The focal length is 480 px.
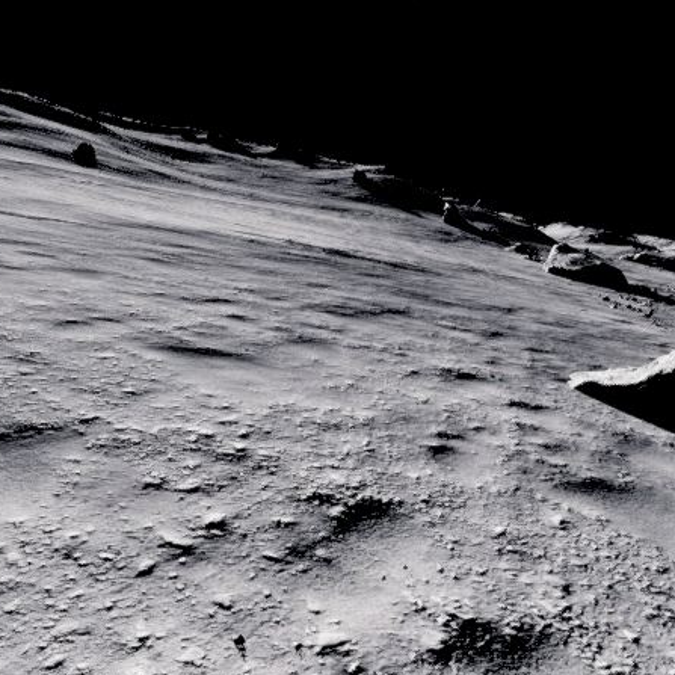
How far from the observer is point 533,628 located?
2139 millimetres

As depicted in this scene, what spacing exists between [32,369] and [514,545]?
389 centimetres

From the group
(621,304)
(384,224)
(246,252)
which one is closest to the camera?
(246,252)

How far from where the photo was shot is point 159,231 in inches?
591

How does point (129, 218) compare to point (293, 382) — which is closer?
point (293, 382)

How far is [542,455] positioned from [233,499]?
117 inches

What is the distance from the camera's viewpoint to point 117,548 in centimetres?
220

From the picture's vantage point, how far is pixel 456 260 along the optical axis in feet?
94.1

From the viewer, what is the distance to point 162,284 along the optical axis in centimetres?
836

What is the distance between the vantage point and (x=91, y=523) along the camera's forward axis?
7.68 ft

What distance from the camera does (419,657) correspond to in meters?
1.86

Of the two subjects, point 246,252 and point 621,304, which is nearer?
point 246,252

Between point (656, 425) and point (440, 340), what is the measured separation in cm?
360

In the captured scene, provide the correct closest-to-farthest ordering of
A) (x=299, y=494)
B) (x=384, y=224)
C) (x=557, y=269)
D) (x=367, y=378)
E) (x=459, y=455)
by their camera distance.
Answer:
(x=299, y=494) < (x=459, y=455) < (x=367, y=378) < (x=557, y=269) < (x=384, y=224)

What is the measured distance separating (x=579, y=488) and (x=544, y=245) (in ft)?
253

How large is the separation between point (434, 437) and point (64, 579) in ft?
9.92

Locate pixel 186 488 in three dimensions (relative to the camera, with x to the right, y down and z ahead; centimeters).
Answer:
(-87, 89, 278)

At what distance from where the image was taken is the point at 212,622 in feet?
6.13

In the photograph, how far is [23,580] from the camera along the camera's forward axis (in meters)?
1.93

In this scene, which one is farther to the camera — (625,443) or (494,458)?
(625,443)

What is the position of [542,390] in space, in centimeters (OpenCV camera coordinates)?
(293, 76, 666)

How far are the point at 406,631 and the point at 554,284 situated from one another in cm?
2838

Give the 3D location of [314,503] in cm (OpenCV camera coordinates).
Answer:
(-13, 102, 286)
